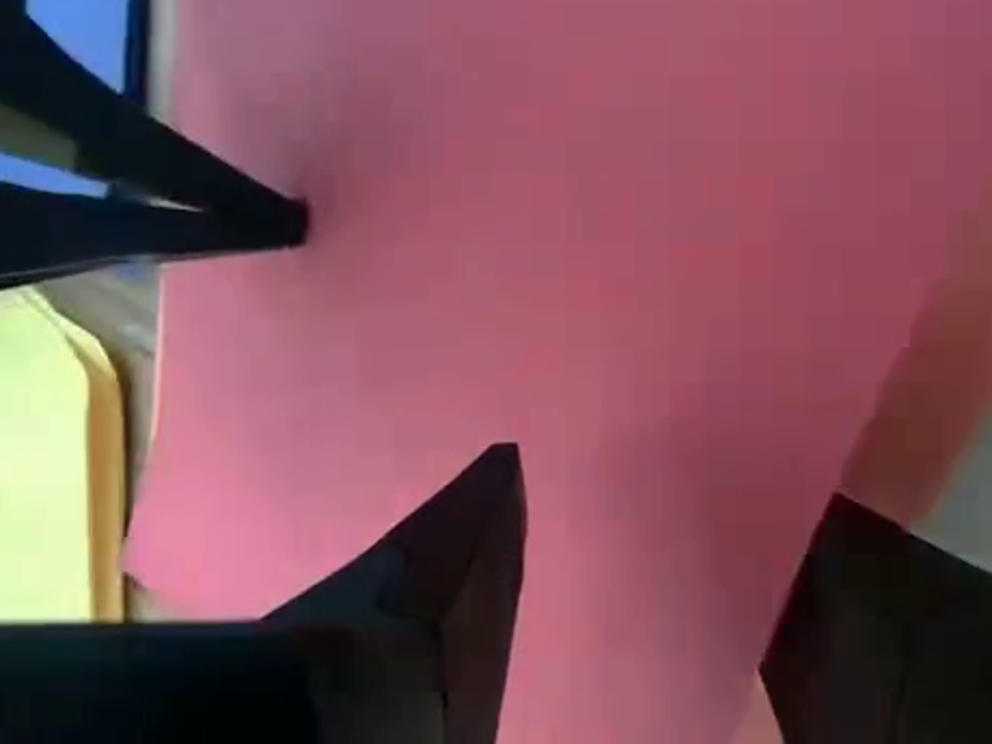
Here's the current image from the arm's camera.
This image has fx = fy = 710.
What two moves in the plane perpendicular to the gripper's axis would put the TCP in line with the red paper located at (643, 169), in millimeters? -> Right: 4 mm, up: 43 mm.
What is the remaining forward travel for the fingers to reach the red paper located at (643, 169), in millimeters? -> 34 mm.
